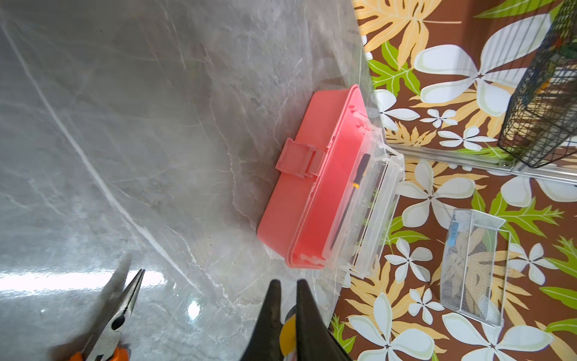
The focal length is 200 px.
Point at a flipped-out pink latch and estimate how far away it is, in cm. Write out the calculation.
Pixel: (301, 159)
Edges: (295, 175), (306, 144)
Span in pixels = √((306 − 295)² + (175 − 144)²) = 33 px
Actual span ≈ 4.5 cm
Distance from the camera = focal length × actual span ÷ span in pixels = 200 × 4.5 ÷ 33 = 27.3 cm
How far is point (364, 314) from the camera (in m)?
0.74
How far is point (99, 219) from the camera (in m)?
0.16
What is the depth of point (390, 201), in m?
0.41
